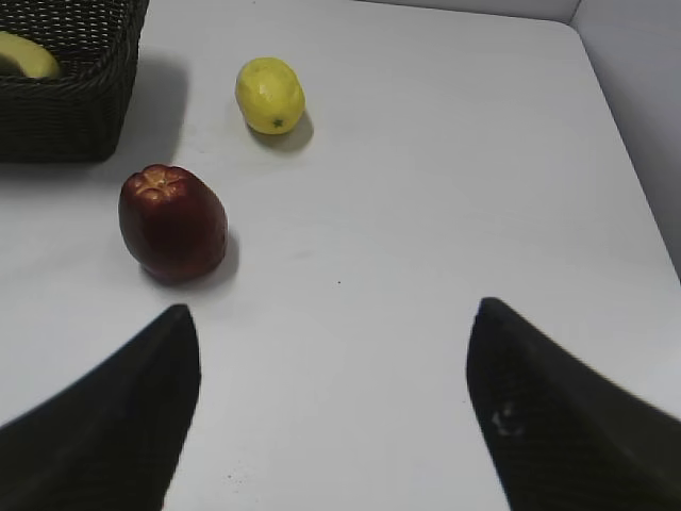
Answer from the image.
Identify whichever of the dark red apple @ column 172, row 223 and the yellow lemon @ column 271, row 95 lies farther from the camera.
yellow lemon

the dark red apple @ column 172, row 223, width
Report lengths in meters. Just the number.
0.069

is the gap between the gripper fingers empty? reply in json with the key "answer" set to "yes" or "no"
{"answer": "yes"}

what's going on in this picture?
a gripper's two dark fingers point over a white table with a dark red apple, a yellow lemon and part of a dark basket on it.

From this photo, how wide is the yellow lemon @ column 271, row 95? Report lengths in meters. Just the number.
0.056

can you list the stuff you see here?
there's a dark red apple, a yellow lemon, a dark basket with something yellow in it, a white table and two dark gripper fingers.

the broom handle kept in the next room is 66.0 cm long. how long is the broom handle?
the broom handle is 66.0 cm long.

